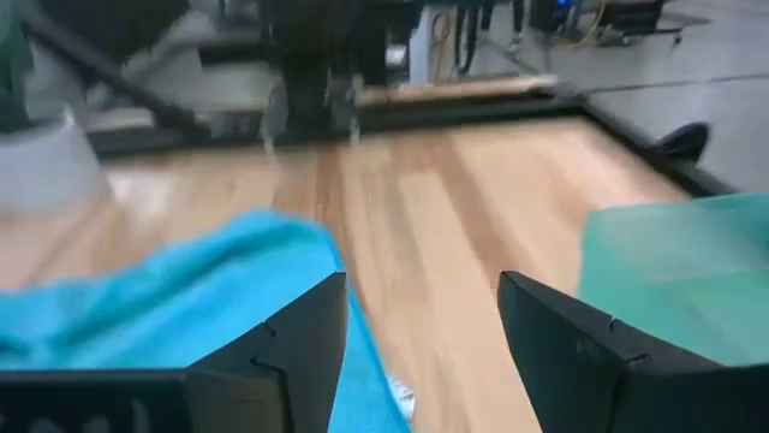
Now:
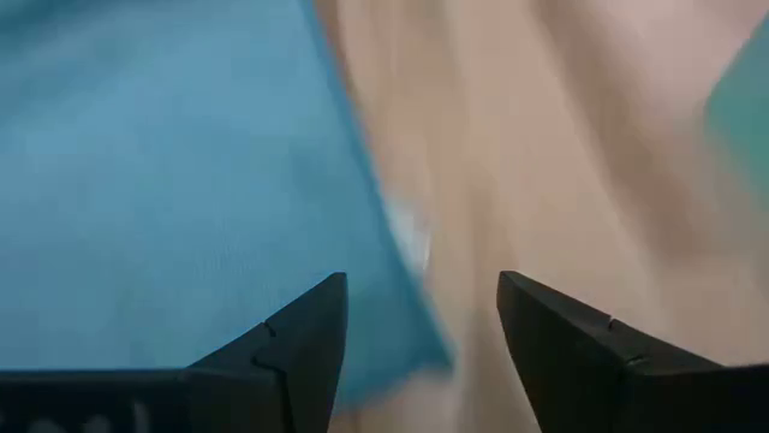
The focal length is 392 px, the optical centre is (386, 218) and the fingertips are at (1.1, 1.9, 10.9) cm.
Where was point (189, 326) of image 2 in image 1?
out of view
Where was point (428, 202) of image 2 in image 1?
[414, 381]
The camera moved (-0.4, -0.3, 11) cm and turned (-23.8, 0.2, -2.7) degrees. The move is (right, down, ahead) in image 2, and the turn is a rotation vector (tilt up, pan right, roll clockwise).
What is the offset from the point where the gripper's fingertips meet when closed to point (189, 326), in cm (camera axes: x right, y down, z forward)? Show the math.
Match in image 1: out of view, so can't triangulate
Depth by eye ≈ 10.8 cm
Right of the camera = (x - centre x) × depth / focal length = (189 - 386) × 10.8 / 392 = -5.4 cm
Down from the camera = (y - centre y) × depth / focal length = (326 - 218) × 10.8 / 392 = 3.0 cm
From the fingertips = (right, down, depth) - fingertips = (-5.4, 3.0, 10.8) - (1.1, 1.9, 10.9) = (-6.5, 1.1, -0.1) cm
Between the fingers? no
